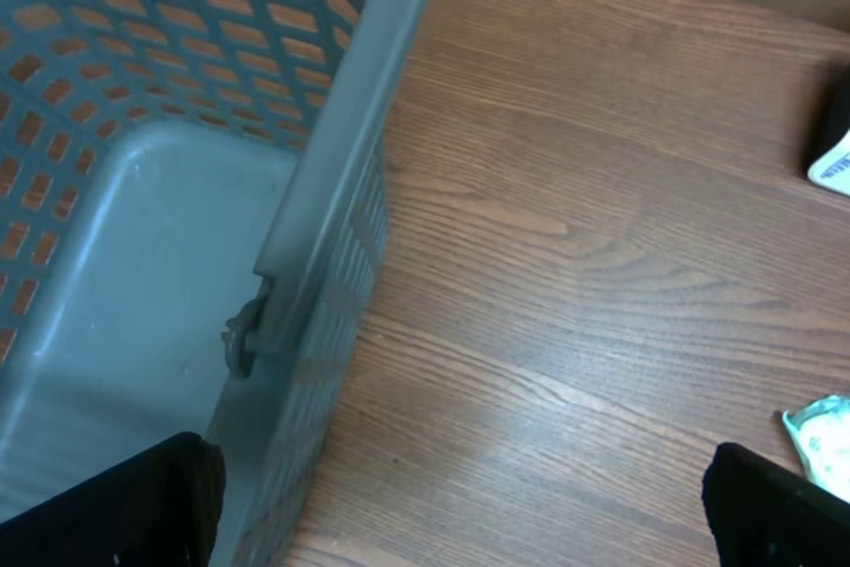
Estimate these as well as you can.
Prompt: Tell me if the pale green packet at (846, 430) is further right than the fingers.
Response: yes

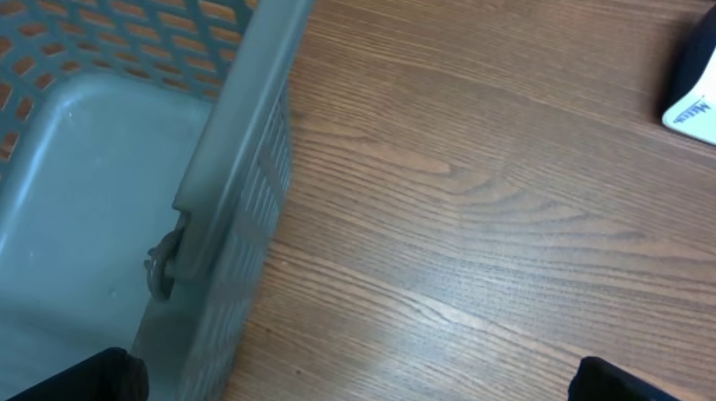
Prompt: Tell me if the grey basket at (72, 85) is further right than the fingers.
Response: no

